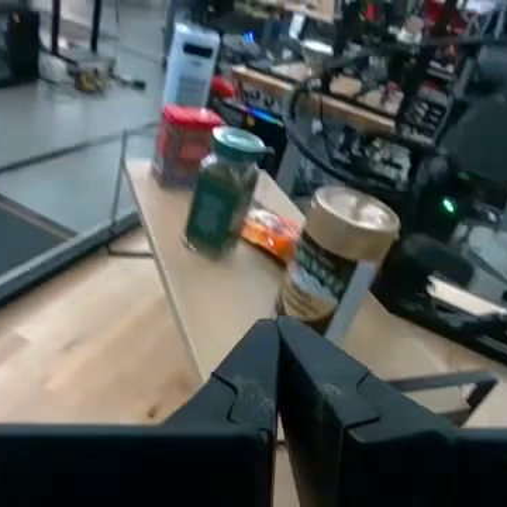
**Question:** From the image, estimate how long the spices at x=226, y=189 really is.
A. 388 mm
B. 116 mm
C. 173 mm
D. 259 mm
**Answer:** B.

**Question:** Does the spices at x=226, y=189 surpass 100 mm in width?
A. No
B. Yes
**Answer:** A.

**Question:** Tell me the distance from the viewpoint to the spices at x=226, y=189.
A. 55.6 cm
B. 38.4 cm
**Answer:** B.

